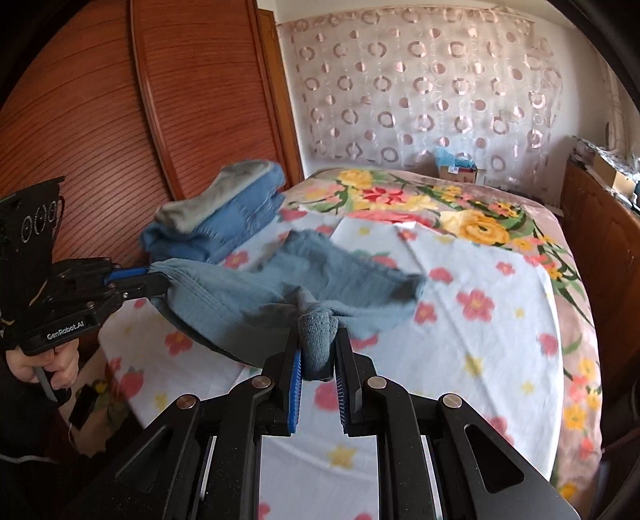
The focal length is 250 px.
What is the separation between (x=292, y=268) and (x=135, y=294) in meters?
0.220

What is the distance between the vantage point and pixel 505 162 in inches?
53.49

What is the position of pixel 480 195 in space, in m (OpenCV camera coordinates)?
(0.843, -0.405, 1.042)

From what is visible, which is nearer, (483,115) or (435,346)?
(435,346)

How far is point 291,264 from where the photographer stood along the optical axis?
1.147ft

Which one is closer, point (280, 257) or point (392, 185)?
point (280, 257)

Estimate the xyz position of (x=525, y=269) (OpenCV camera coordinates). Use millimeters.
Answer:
(325, -6, 286)

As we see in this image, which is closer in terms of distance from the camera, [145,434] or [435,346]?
[145,434]

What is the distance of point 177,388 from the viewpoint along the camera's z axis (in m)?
0.237

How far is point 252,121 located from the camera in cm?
107.4

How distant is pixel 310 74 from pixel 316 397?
93.65 inches

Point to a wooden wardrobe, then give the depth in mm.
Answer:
(159,100), 627 mm

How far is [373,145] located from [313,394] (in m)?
2.127

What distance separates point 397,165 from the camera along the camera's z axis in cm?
190.7

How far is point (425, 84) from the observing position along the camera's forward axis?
4.382 feet

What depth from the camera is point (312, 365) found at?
0.103 m

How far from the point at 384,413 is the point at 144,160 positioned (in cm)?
104.8

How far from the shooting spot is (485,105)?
3.922 feet
